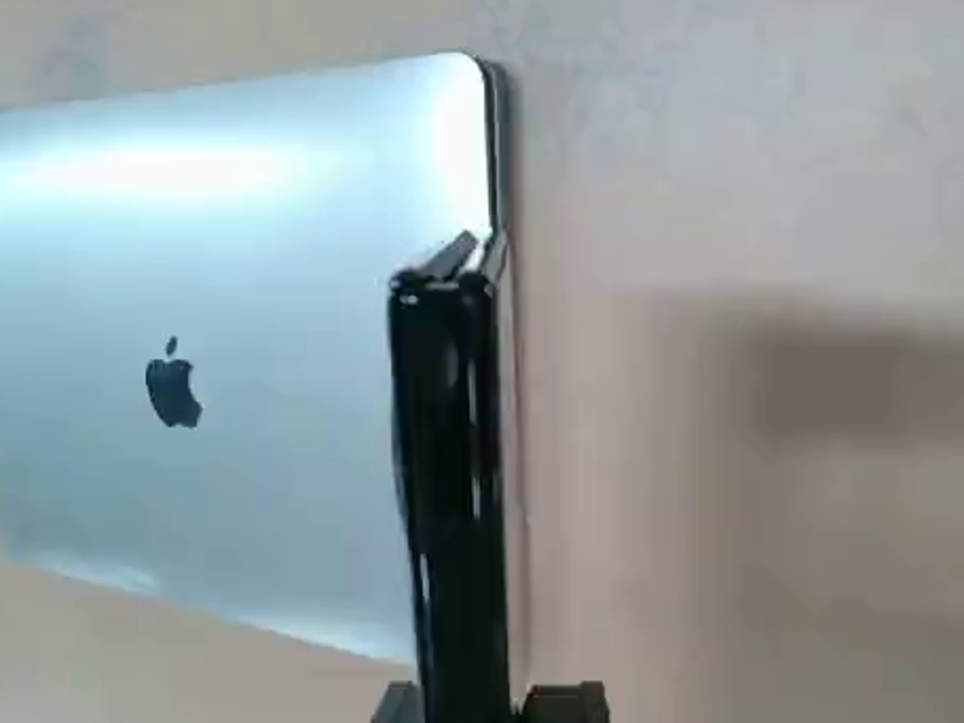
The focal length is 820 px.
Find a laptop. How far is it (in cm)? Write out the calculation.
Location: (165, 265)
Edge pixels: (200, 87), (269, 628)
Apparent size = √((269 - 200)² + (628 - 87)²) = 545 px
Actual size ≈ 21.0 cm
Depth = focal length · actual size / apparent size = 820 · 21.0 / 545 = 31.6 cm
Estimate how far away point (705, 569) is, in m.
0.258
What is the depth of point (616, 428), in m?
0.259
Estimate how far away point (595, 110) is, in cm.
23.5
